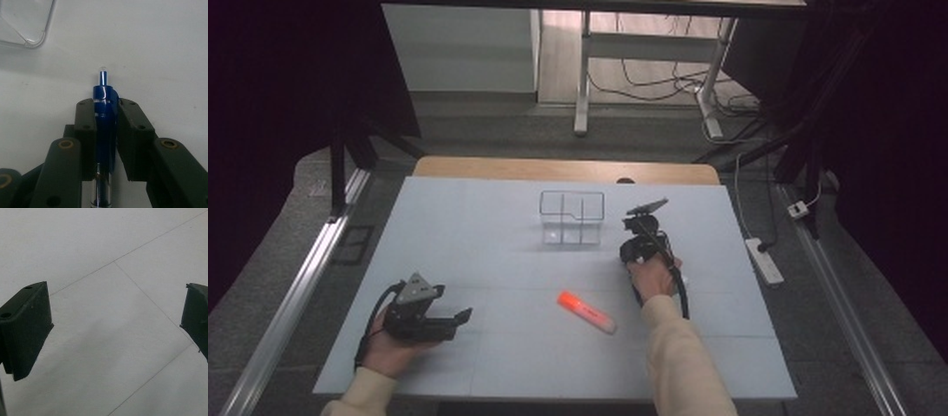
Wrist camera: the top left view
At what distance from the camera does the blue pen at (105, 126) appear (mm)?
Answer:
Somewhere near 93mm.
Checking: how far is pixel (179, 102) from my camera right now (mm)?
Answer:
Roughly 118mm from the viewpoint.
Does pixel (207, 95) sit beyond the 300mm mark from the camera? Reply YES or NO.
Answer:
NO
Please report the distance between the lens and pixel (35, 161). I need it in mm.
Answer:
Somewhere near 118mm.
